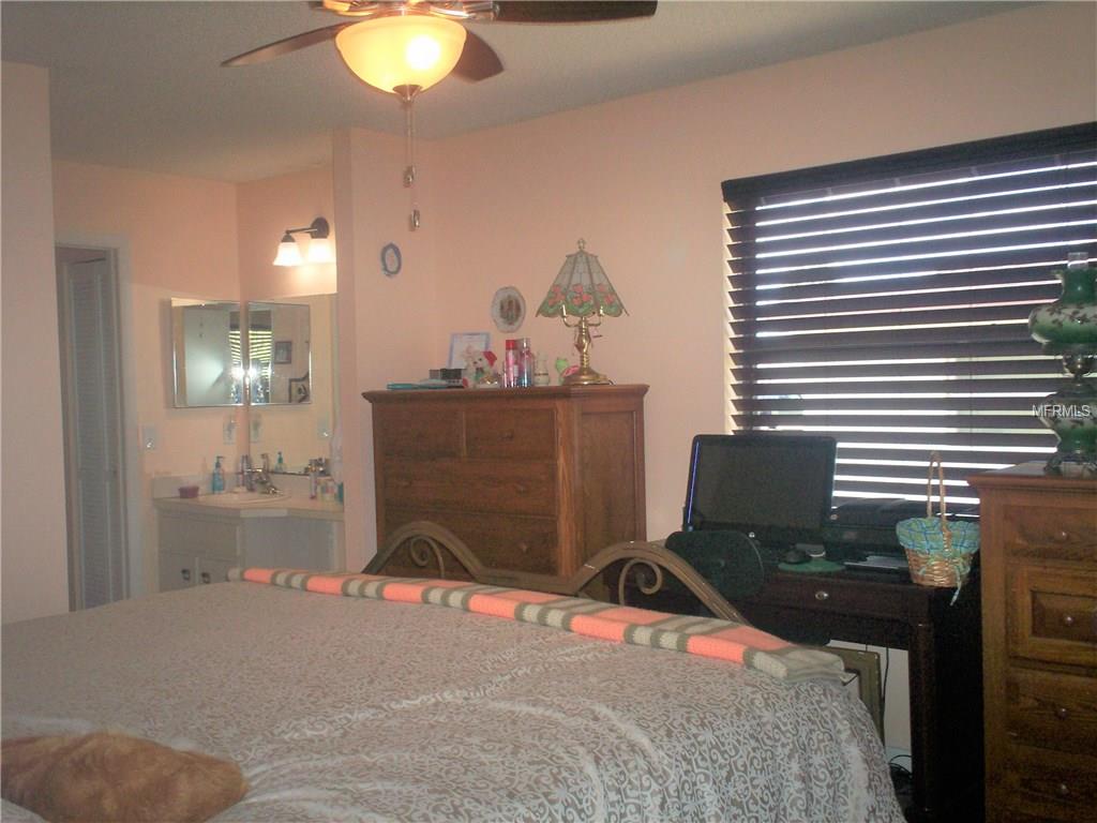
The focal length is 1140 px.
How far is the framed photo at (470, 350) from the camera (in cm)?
488.6
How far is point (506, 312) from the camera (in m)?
4.906
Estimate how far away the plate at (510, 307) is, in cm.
491.8
